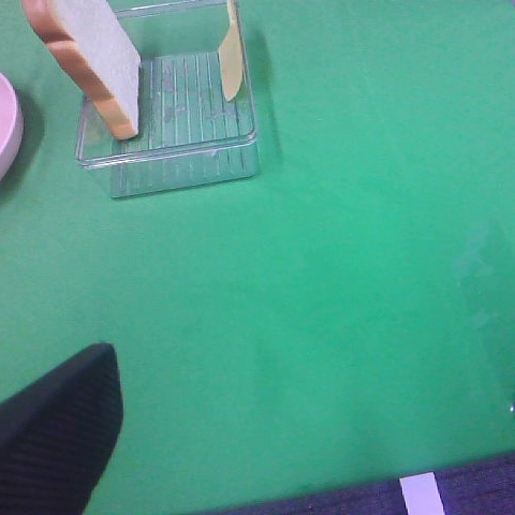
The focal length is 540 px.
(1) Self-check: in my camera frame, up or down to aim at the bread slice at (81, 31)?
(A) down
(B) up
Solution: B
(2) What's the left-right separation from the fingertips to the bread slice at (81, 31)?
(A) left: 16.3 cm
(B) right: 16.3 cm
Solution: A
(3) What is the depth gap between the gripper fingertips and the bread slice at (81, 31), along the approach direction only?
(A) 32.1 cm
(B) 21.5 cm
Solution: A
